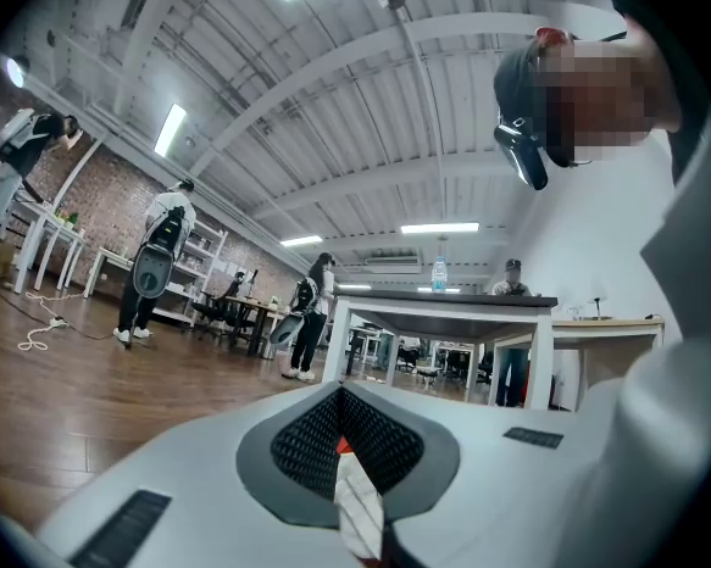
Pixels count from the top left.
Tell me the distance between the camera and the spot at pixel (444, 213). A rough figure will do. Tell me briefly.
About 2.8 meters.
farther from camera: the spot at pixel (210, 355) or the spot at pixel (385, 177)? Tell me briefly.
the spot at pixel (385, 177)
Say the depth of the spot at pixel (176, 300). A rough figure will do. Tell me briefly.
The camera is 2.7 meters from the spot at pixel (176, 300).
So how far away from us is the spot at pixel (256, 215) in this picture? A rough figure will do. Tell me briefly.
It's about 3.6 meters away.
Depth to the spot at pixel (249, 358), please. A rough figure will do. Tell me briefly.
Maybe 2.1 meters.
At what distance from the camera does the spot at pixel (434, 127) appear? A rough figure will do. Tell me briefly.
The depth is 1.4 meters.
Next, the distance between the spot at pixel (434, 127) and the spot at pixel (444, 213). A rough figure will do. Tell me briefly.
Just about 1.6 meters.
